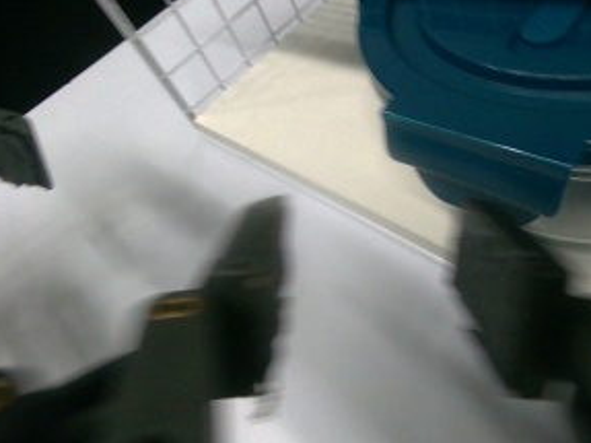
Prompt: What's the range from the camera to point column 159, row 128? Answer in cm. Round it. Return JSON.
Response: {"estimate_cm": 32}

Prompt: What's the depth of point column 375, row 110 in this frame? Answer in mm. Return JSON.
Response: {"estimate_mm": 222}

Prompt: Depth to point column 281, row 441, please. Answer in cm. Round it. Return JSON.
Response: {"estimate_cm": 16}

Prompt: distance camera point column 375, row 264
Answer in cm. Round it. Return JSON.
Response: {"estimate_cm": 19}

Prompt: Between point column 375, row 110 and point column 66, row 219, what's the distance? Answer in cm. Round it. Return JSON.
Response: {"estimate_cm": 20}

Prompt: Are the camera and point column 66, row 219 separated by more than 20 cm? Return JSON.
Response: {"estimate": true}

